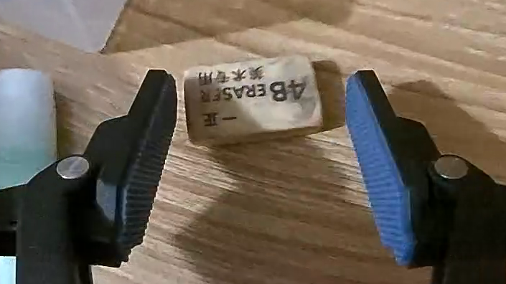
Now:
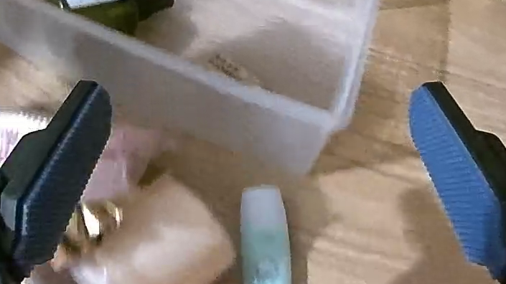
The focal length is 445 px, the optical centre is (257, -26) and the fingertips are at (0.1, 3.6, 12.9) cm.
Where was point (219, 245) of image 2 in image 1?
out of view
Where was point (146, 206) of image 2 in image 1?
out of view
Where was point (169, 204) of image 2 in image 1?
out of view
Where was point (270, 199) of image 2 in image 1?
[25, 92]
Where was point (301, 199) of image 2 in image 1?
[94, 94]
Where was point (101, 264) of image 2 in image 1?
out of view
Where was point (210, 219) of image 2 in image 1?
out of view
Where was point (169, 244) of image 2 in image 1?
out of view
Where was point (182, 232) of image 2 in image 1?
out of view
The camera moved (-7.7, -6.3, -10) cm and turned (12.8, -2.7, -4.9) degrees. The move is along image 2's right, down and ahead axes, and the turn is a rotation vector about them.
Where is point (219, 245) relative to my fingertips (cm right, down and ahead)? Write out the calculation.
Same point in image 1: out of view, so can't triangulate
Depth ≈ 16.4 cm
Right of the camera ≈ -1.6 cm
Down from the camera ≈ 11.6 cm
Offset = (right, down, depth) − fingertips = (-1.6, 11.6, 16.4) − (0.1, 3.6, 12.9) = (-1.7, 8.0, 3.5) cm
Between the fingers? no
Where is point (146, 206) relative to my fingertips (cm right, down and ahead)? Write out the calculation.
Same point in image 1: out of view, so can't triangulate
Depth ≈ 16.1 cm
Right of the camera ≈ -4.5 cm
Down from the camera ≈ 9.5 cm
Offset = (right, down, depth) − fingertips = (-4.5, 9.5, 16.1) − (0.1, 3.6, 12.9) = (-4.6, 5.9, 3.2) cm
Between the fingers? no
